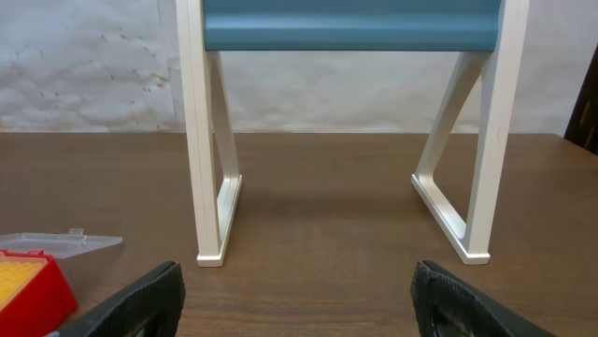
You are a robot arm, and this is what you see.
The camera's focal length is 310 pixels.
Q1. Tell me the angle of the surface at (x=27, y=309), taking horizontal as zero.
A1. ~88 deg.

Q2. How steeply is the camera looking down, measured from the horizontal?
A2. ~30 deg.

